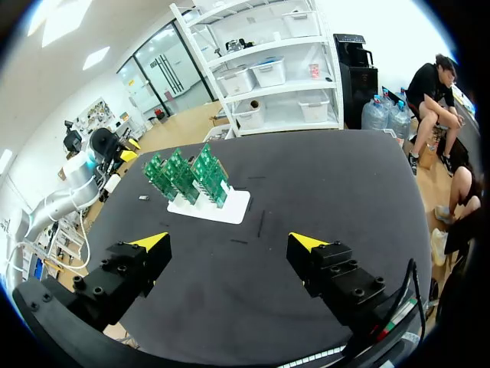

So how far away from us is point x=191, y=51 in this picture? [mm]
Roughly 2524 mm.
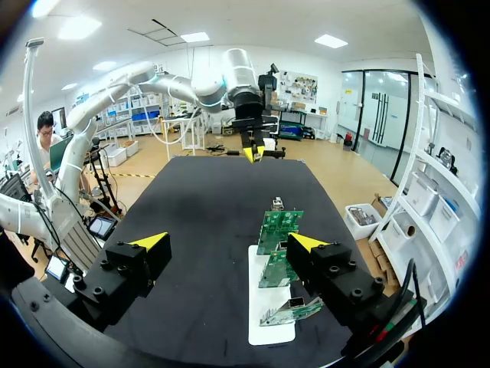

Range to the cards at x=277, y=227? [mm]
258 mm, roughly.
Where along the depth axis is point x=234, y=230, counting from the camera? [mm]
It's about 396 mm away.
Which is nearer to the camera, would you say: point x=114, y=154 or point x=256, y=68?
Point x=114, y=154 sits closer.
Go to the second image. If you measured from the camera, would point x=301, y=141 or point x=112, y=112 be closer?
Point x=112, y=112 sits closer.
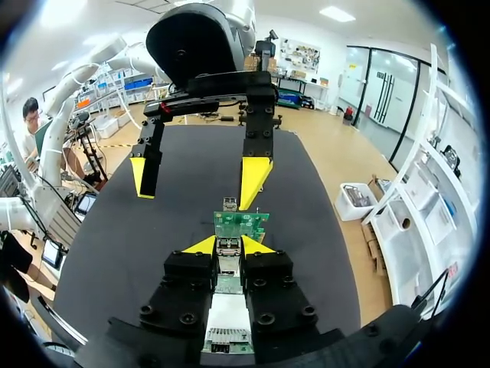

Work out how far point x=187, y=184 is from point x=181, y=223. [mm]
It comes to 123 mm.
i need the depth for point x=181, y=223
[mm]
The camera is 330 mm from point x=181, y=223.
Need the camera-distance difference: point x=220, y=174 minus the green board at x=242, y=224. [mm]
The gap is 259 mm.
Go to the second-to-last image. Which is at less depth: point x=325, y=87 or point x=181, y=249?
The nearer one is point x=181, y=249.
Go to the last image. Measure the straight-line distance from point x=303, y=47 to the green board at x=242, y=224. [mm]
My estimate is 4474 mm.
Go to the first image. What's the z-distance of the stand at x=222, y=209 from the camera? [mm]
Depth: 354 mm.
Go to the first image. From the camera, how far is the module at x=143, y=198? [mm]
505 mm, roughly.
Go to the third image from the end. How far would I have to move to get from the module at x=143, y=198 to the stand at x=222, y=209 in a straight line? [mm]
roughly 332 mm
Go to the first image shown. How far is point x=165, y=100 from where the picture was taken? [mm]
It's roughly 3726 mm from the lens.
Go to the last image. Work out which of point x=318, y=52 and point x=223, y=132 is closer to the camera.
Closer: point x=223, y=132
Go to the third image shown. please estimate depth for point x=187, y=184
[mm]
It's about 420 mm away.
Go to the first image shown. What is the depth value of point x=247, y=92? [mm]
Its depth is about 1349 mm.
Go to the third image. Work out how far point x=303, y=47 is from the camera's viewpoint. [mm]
Around 2722 mm.
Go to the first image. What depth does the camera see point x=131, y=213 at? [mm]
Roughly 484 mm.
